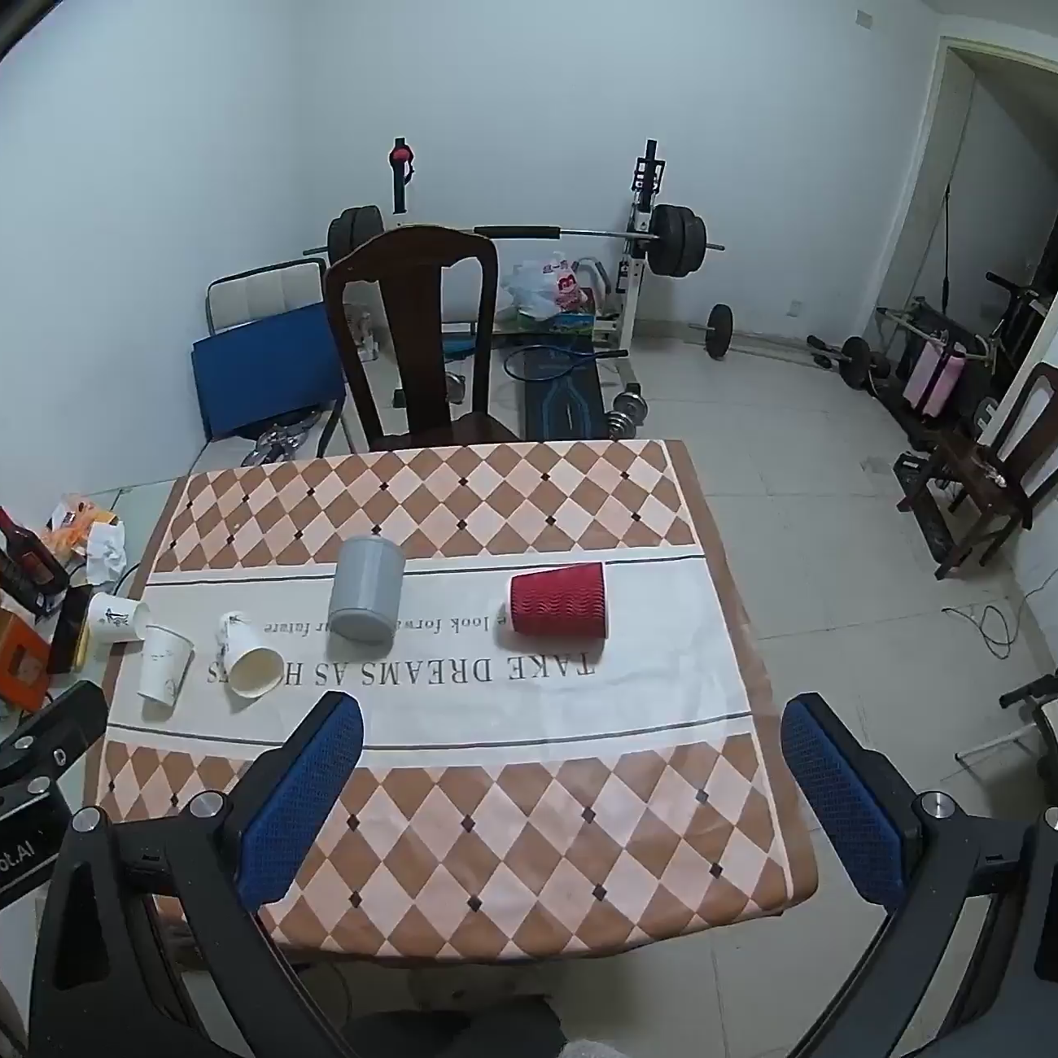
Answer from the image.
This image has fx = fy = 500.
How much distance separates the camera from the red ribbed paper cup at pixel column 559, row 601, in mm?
523 mm.

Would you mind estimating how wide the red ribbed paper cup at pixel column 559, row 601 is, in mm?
103 mm.

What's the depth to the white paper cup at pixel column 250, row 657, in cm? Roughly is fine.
46 cm.

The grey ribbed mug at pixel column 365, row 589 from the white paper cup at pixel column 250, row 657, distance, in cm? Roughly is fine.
16 cm.

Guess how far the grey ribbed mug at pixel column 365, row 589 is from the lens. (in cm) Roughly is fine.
50 cm.

